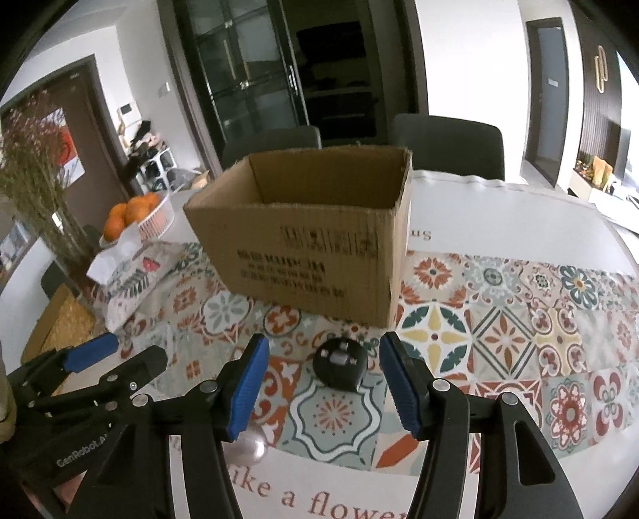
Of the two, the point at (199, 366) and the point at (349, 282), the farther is the point at (199, 366).
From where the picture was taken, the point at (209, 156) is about 155.6 centimeters away.
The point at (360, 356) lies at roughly 22.3 centimeters from the camera.
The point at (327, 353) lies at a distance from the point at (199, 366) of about 16.8 centimeters.
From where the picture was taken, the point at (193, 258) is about 43.5 centimeters away.
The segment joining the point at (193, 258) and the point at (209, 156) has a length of 153.3 centimeters.
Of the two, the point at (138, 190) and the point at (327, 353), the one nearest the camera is the point at (327, 353).
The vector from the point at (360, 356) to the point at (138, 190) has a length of 220.1 centimeters.
